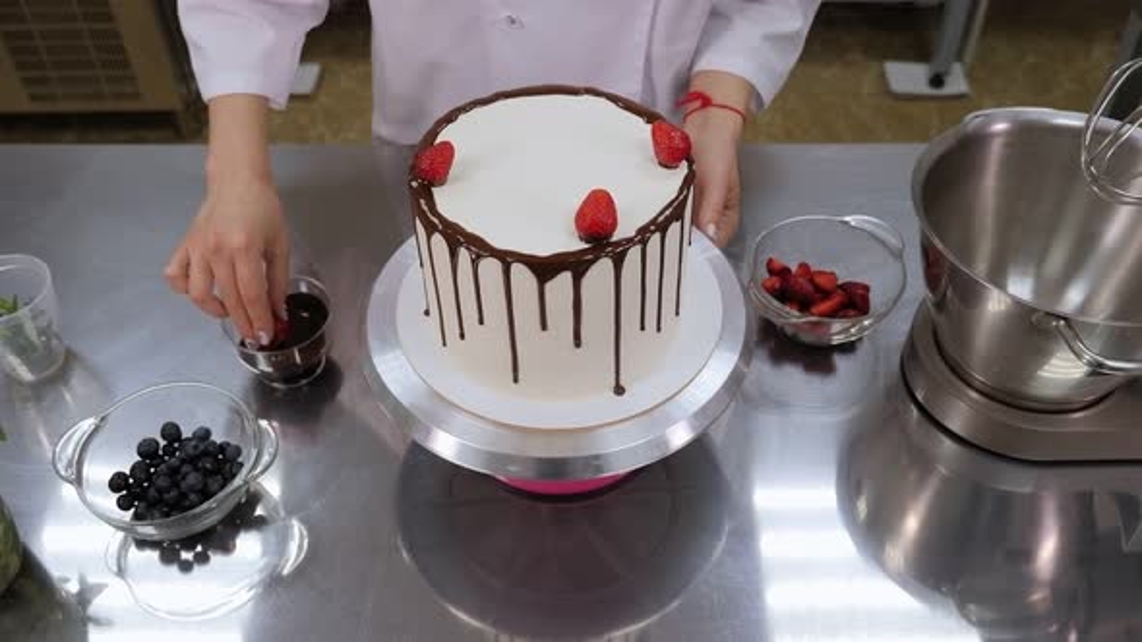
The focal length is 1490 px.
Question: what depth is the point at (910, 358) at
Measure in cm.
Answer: Around 127.5 centimeters.

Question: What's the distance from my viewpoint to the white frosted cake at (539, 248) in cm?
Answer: Around 105.5 centimeters.

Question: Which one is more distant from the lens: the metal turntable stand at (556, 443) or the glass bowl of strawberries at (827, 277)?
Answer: The glass bowl of strawberries.

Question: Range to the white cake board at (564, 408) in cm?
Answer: Around 112.7 centimeters.

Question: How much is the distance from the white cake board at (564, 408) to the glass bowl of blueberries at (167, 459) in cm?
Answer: Around 32.0 centimeters.

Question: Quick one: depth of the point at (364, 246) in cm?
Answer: Around 138.7 centimeters.

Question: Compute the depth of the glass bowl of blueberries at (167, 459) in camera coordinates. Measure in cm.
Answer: Around 117.7 centimeters.

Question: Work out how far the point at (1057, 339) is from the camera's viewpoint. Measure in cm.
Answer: Around 112.4 centimeters.

